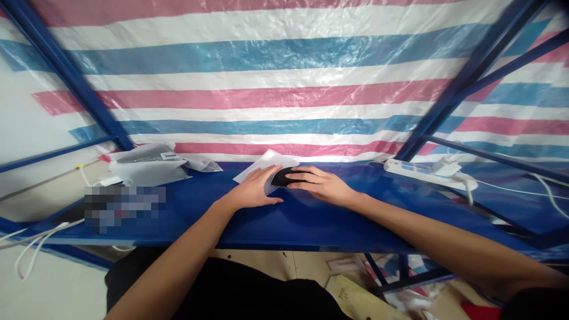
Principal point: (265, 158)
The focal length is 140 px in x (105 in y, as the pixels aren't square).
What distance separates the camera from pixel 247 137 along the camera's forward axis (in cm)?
58.1

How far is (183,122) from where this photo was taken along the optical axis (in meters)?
0.55

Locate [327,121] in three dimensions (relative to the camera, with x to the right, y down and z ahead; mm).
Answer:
(230, -184, 522)

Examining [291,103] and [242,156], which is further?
[242,156]

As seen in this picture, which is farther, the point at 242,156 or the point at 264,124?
the point at 242,156

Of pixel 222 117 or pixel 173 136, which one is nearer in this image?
pixel 222 117

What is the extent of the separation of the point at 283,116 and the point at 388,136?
433 millimetres

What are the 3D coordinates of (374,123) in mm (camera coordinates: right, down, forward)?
(376, -160, 486)

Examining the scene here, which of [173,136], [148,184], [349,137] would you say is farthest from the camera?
[173,136]

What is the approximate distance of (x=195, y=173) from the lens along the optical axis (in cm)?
52.7

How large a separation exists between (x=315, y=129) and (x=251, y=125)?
250mm

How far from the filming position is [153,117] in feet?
1.76

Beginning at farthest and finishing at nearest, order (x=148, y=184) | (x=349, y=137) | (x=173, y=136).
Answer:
(x=173, y=136) → (x=349, y=137) → (x=148, y=184)

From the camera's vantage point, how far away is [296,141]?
58.1 centimetres

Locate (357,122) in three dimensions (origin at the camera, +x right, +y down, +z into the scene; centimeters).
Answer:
(32.0, -16.7, 48.7)

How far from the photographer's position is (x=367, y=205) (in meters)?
0.30

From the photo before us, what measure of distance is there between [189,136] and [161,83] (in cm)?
24.3

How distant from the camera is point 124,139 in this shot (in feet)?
1.83

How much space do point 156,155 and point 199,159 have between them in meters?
0.14

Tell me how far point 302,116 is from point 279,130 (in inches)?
4.14

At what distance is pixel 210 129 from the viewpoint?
1.857ft

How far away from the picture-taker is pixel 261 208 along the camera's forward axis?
391 millimetres

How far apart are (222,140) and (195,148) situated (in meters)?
0.15
